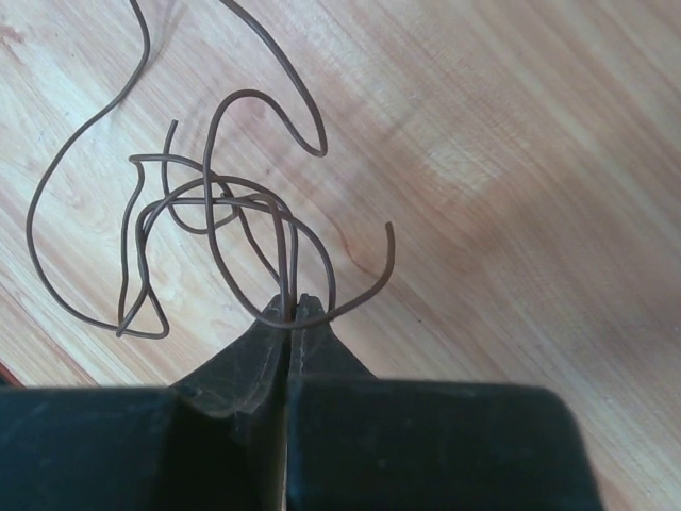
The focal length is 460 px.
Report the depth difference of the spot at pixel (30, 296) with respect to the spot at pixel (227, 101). 8.9 cm
